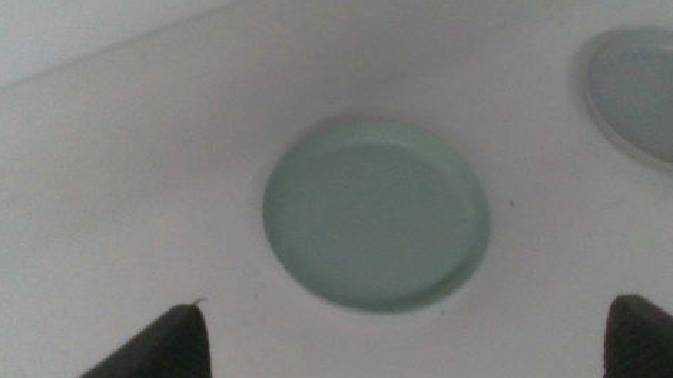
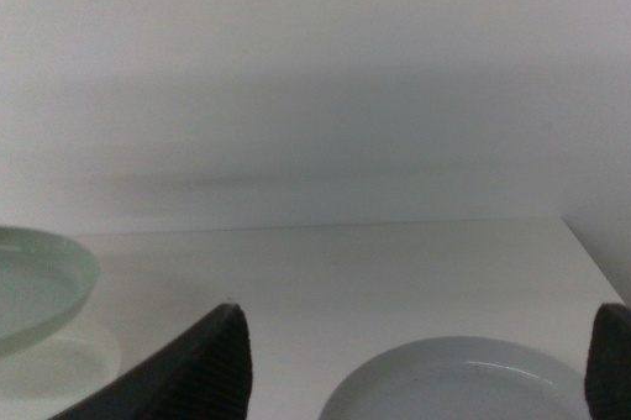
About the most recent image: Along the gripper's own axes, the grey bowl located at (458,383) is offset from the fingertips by 0.042 m to the right, 0.183 m down and 0.223 m forward.
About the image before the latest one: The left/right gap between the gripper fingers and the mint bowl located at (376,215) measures 0.012 m to the left.
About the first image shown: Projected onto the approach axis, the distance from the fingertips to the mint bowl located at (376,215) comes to 0.388 m.
